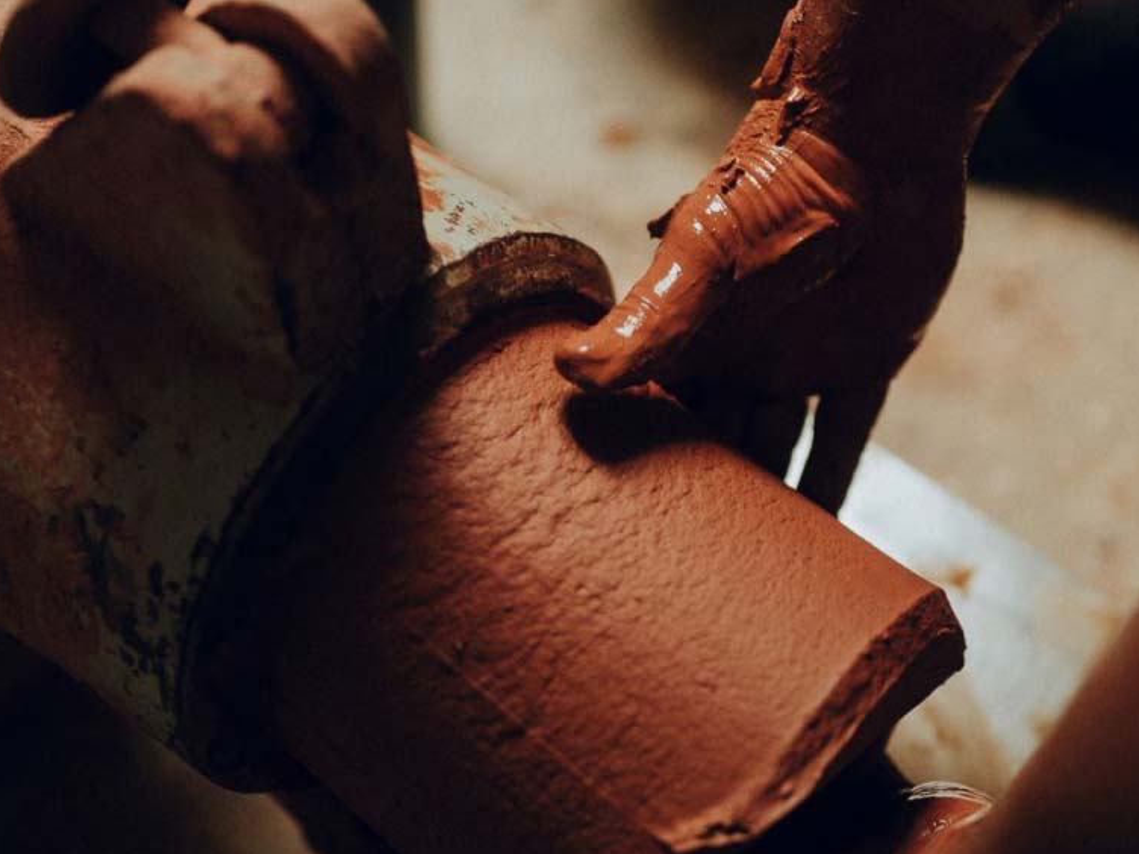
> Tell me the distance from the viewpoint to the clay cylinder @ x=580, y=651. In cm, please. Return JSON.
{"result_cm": 58.9}
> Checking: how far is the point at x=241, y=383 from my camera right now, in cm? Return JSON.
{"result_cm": 58.4}
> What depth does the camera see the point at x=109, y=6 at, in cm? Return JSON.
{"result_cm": 56.2}
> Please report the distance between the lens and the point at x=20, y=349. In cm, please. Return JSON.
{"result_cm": 60.1}
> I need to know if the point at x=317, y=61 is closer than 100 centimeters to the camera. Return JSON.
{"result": true}
